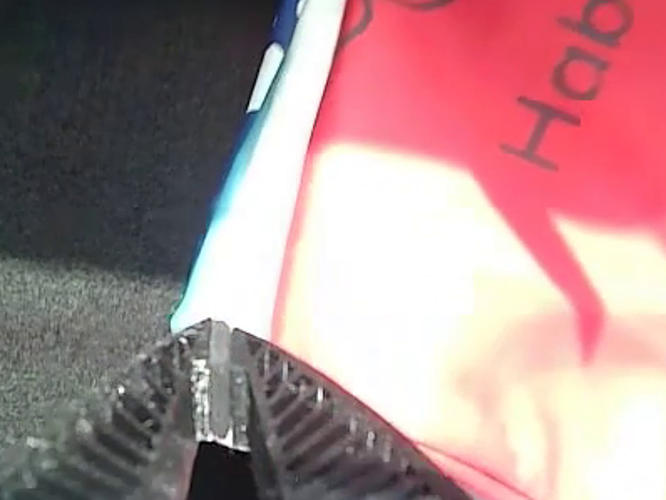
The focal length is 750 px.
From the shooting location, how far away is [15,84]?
0.759 feet

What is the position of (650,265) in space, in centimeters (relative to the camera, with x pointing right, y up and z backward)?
(8.2, -0.4, -20.3)

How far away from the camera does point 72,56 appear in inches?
9.28

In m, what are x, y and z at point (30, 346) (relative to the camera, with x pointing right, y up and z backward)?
(-0.093, -0.030, -0.229)

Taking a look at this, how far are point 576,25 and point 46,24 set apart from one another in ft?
0.523

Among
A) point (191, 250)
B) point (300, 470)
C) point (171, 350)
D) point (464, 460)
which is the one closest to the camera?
point (300, 470)

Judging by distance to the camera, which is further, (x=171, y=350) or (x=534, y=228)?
(x=534, y=228)

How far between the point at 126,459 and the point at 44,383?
0.146 meters

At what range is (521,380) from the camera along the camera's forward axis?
0.620ft

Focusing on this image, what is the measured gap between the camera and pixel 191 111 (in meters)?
0.243

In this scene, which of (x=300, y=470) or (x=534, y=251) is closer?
(x=300, y=470)

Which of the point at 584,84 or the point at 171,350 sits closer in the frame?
the point at 171,350

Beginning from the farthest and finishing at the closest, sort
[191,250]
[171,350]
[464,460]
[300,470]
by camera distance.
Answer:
[191,250] > [464,460] > [171,350] > [300,470]

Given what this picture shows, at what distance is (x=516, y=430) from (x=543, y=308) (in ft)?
0.102

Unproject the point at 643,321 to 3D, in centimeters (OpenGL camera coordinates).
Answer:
(7.9, -1.8, -19.9)

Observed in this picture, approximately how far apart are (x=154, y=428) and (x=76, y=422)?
11mm

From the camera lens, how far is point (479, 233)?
0.195 m

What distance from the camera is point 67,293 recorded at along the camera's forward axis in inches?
9.15

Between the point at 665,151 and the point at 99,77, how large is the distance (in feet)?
0.552

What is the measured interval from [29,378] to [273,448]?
0.154 metres

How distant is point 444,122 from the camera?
0.197 m

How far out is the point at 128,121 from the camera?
23.9 centimetres

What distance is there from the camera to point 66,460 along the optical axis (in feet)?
0.315
